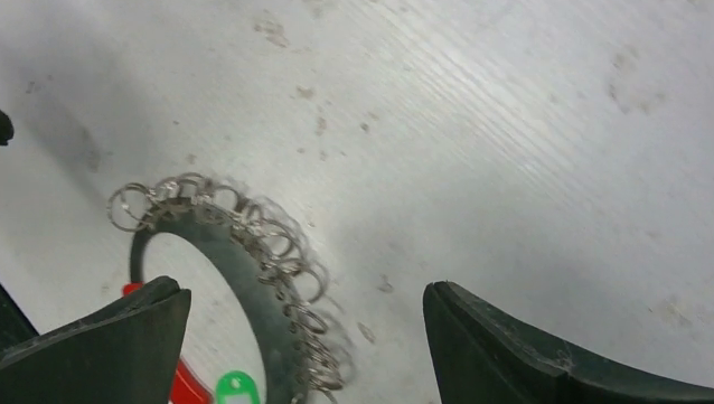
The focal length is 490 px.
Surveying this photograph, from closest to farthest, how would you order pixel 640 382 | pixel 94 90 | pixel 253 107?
pixel 640 382, pixel 253 107, pixel 94 90

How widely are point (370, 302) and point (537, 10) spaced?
0.14 meters

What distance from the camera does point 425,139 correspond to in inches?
8.34

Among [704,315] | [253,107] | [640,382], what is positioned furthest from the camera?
[253,107]

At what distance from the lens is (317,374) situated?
8.97 inches

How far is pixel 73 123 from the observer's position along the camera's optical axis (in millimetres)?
259

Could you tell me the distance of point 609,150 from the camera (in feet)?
0.64

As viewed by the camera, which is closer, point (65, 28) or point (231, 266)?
point (231, 266)

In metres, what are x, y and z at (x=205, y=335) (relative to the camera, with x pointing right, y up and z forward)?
(-0.079, -0.069, 0.243)

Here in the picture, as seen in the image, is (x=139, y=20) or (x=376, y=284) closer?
(x=376, y=284)

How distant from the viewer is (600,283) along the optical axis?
0.647 ft

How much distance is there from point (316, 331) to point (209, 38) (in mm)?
151

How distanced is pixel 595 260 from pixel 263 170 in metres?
0.15

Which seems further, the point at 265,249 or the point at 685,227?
the point at 265,249

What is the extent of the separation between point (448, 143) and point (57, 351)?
0.546 ft

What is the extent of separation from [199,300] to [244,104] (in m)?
0.10

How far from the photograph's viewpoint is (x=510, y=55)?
0.20m

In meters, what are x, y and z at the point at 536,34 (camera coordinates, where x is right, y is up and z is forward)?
(0.070, 0.066, 0.200)

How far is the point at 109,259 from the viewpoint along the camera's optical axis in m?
0.26

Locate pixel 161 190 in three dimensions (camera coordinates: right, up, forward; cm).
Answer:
(-10.2, 0.6, 24.6)

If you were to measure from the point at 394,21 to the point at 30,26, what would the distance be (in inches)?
8.26

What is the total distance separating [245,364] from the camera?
0.24 m

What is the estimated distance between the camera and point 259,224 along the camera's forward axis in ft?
0.76
